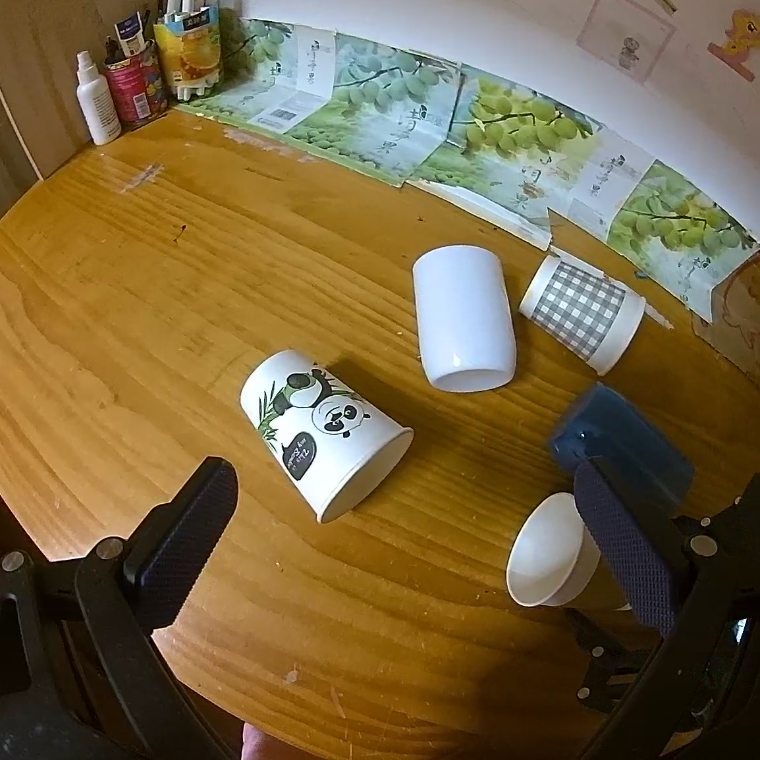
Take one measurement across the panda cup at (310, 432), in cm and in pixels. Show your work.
True size ≈ 5.7 cm
Edges: (278, 465), (353, 390)
Apparent size = sqrt((353 - 278)^2 + (465 - 390)^2) = 106 px
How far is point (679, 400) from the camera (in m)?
0.31
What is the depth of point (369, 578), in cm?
21.9
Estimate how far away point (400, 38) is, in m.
0.33
